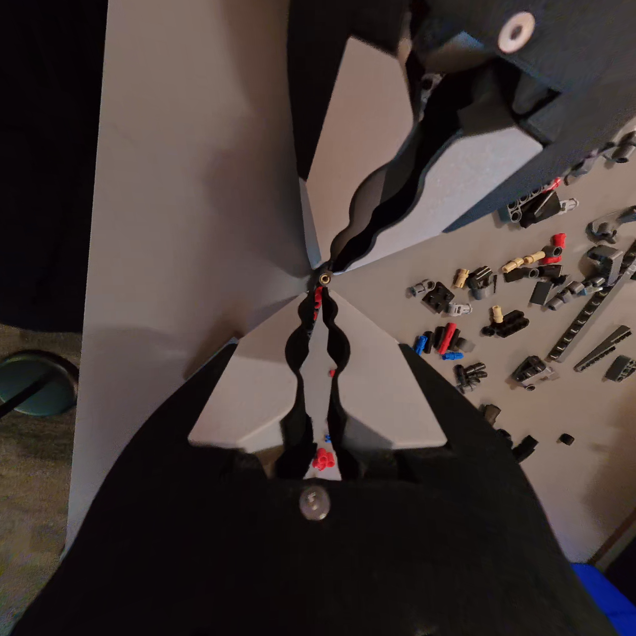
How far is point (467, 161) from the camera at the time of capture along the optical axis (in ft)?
0.277

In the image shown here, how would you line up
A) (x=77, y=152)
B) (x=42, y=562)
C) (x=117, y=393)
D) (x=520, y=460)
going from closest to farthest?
(x=117, y=393), (x=77, y=152), (x=520, y=460), (x=42, y=562)

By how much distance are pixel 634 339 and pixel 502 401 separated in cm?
12.3

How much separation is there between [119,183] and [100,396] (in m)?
0.126

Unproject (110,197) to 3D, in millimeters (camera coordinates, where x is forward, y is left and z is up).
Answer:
(133, 103, 60)

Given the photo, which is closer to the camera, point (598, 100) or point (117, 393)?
point (598, 100)

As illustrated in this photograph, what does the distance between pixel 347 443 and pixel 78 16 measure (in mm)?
221

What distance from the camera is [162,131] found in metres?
0.127

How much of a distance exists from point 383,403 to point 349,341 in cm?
2.8

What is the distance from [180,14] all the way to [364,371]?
168 mm

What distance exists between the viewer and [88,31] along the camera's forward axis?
0.128 m

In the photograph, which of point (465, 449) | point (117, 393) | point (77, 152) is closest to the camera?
point (465, 449)

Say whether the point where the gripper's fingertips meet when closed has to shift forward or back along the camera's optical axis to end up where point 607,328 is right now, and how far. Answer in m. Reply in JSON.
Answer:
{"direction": "forward", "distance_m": 0.063}

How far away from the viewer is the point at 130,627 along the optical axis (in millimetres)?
37

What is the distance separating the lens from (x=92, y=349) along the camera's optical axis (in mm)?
156

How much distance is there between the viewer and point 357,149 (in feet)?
0.278

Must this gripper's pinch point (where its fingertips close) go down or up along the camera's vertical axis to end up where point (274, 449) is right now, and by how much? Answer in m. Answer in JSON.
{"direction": "down", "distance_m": 0.049}

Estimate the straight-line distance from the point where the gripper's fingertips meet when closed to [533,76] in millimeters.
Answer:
111

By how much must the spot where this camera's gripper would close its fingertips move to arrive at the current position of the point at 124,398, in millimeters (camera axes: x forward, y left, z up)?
(17, 124, -66)

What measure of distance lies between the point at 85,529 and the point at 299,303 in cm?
8.9

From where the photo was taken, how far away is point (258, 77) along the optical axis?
0.126m

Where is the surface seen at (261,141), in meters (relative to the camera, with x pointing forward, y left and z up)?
(0.135, 0.028, 0.089)

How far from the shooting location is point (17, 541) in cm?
110.4

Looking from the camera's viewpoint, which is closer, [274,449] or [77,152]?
[274,449]

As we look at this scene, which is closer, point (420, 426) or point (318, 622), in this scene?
point (318, 622)

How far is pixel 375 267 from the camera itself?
16.8 centimetres

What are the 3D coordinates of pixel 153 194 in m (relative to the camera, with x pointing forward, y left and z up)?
(0.135, 0.084, 0.062)
